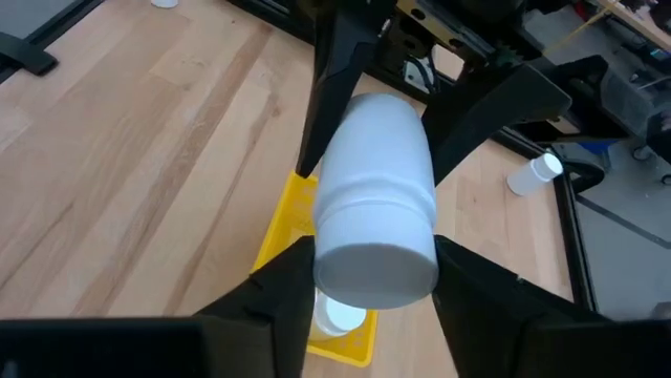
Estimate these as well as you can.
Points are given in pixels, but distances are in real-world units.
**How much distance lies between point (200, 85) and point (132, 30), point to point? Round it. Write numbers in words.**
four inches

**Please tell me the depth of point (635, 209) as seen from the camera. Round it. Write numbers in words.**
ninety-four inches

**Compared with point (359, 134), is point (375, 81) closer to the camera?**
no

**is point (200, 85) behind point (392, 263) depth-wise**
yes

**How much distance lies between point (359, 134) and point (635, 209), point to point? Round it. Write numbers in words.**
one hundred twenty-three inches

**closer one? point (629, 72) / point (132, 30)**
point (132, 30)

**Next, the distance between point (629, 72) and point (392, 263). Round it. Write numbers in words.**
one hundred eighty inches

